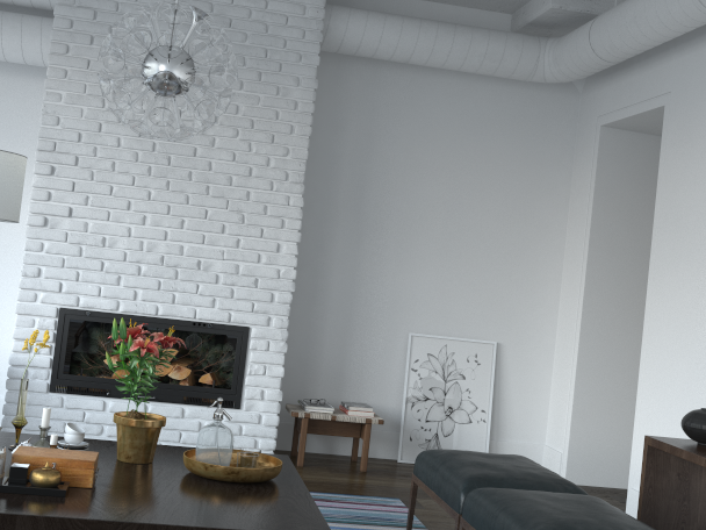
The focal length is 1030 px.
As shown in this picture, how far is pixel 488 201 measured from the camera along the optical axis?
24.0 ft

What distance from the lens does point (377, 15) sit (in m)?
6.72

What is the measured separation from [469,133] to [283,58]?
1554 millimetres

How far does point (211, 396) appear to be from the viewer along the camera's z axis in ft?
21.0

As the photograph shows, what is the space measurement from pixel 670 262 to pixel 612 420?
1634mm

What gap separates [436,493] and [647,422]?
1895mm

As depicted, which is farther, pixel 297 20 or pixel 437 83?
pixel 437 83

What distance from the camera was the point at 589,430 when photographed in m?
7.03

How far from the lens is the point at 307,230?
7098 mm

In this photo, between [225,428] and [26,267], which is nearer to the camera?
[225,428]

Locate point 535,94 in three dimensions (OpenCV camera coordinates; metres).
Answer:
(1.32, -1.22, 7.37)

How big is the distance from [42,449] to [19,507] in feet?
1.54

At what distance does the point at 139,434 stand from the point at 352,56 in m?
3.87

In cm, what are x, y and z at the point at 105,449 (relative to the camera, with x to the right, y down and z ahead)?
(-102, 75, 425)

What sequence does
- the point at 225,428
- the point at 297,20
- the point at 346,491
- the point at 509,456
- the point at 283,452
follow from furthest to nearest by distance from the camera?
the point at 283,452 > the point at 297,20 > the point at 346,491 > the point at 509,456 > the point at 225,428

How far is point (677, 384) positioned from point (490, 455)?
4.64ft

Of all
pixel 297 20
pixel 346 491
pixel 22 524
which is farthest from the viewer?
pixel 297 20

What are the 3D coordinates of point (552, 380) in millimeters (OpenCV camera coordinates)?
(1423, 824, 7401)

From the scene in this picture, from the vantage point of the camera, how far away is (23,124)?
22.2 ft

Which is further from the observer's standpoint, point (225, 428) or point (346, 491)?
point (346, 491)

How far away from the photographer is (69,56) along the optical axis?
20.5 ft

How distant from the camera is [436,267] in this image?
7.25 meters

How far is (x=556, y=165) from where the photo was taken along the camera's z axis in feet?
24.3
